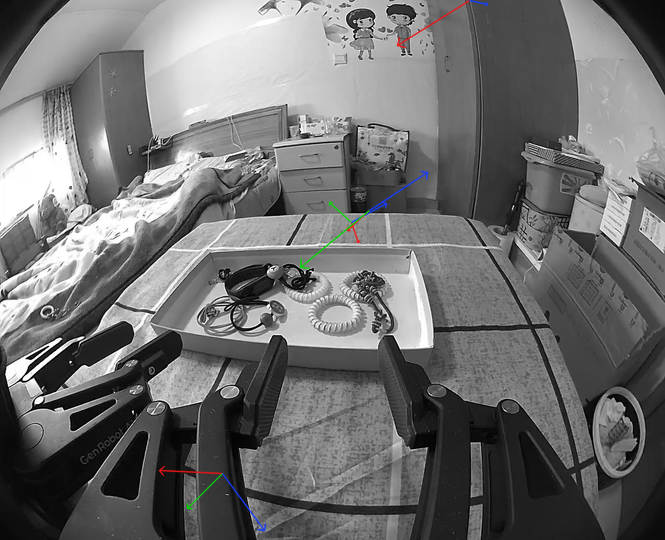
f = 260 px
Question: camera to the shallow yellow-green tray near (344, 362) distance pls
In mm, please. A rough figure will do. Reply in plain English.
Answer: The camera sees the shallow yellow-green tray near (344, 362) at a depth of 197 millimeters.

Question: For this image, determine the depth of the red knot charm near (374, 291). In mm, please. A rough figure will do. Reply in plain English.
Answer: From the viewpoint of this photo, the red knot charm near (374, 291) is 263 millimeters away.

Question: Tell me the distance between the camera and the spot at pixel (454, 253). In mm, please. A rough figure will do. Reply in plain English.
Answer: The distance between the lens and the spot at pixel (454, 253) is 337 millimeters.

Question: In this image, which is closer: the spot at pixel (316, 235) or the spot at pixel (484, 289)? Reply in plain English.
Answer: Between the spot at pixel (316, 235) and the spot at pixel (484, 289), the one closer to the camera is the spot at pixel (484, 289).

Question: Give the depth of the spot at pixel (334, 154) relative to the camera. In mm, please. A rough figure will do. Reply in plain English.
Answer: The spot at pixel (334, 154) appears at a camera distance of 1261 millimeters.

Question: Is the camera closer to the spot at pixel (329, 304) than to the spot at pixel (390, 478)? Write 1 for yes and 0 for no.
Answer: 0

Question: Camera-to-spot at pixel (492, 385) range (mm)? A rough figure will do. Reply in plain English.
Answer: The depth of the spot at pixel (492, 385) is 171 millimeters.

